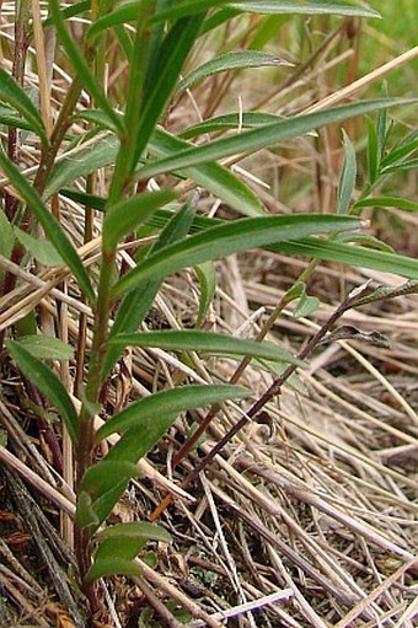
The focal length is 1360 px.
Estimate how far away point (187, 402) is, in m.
0.350
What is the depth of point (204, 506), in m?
0.463
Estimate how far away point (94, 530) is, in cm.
36.7
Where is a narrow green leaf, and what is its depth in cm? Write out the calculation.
Pixel: (263, 135)
Edge pixels: (138, 172), (413, 101)
Size in the image = sqrt((413 - 138)**2 + (172 - 101)**2) = 284 px
Physical size ~ 6.9 cm
Depth = focal length * physical size / size in the image = 1360 * 6.9 / 284 = 33.0 cm
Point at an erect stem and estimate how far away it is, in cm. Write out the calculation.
Pixel: (268, 393)
Edge pixels: (150, 519), (366, 285)
Size in the image = sqrt((366 - 150)**2 + (519 - 285)**2) = 318 px
Physical size ~ 10.3 cm
Depth = focal length * physical size / size in the image = 1360 * 10.3 / 318 = 44.1 cm
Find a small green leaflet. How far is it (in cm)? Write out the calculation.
Pixel: (230, 243)
Edge pixels: (117, 283), (360, 221)
Size in the image = sqrt((360 - 117)**2 + (283 - 221)**2) = 251 px
Physical size ~ 6.1 cm
Depth = focal length * physical size / size in the image = 1360 * 6.1 / 251 = 33.1 cm
